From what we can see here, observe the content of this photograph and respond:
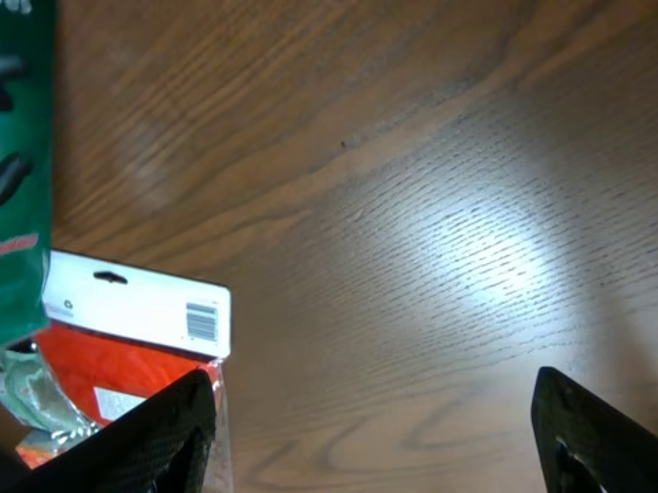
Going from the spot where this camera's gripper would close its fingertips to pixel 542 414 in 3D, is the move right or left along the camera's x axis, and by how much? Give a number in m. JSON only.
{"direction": "right", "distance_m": 0.035}

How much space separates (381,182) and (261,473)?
355 millimetres

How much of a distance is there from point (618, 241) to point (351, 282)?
0.546 feet

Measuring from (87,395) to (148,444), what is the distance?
41.4cm

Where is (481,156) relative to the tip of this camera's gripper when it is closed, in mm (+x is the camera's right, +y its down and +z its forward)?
(76, -84, 143)

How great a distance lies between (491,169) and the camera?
240mm

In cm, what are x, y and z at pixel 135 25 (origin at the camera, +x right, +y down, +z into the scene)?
(-10.5, -12.1, 25.0)

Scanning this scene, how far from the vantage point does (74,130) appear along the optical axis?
29.7 centimetres

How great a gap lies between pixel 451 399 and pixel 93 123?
1.043 feet

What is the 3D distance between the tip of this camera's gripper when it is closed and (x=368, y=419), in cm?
30.8

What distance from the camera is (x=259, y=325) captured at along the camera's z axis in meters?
0.350

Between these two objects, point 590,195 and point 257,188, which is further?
point 257,188

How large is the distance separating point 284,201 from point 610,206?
0.627 ft

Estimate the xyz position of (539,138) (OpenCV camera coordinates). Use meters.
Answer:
(0.111, -0.057, 0.225)

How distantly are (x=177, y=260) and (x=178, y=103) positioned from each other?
4.65 inches

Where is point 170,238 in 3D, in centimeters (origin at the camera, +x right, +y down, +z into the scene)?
(-11.1, -0.5, 32.5)

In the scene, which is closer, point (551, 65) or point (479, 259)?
point (551, 65)

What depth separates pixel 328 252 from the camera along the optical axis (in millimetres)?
298

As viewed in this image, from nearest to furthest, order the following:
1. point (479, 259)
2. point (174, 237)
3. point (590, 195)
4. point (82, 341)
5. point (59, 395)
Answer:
1. point (590, 195)
2. point (479, 259)
3. point (174, 237)
4. point (82, 341)
5. point (59, 395)

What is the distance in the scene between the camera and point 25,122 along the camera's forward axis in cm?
27.7

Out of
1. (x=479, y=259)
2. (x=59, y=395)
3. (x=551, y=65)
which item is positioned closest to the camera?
(x=551, y=65)

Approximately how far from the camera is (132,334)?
37.5cm

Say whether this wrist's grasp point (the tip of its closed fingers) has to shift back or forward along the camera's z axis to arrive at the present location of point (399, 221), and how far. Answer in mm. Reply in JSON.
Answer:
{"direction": "forward", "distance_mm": 178}

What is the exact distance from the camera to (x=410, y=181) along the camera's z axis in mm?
257

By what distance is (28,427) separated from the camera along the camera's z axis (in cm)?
52.7

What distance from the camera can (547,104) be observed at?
0.215 metres

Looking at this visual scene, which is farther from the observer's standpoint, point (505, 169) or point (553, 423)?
point (505, 169)
